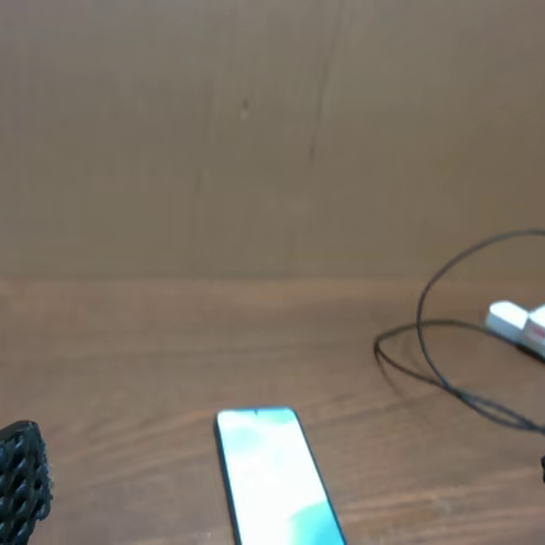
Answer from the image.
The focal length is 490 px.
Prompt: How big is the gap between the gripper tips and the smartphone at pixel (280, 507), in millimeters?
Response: 300 mm

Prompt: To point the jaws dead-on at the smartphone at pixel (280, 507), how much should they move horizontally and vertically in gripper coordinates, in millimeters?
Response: 2 mm to the left and 242 mm down

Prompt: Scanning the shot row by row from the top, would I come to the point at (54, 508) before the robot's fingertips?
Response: no

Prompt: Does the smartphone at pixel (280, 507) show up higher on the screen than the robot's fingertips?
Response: no

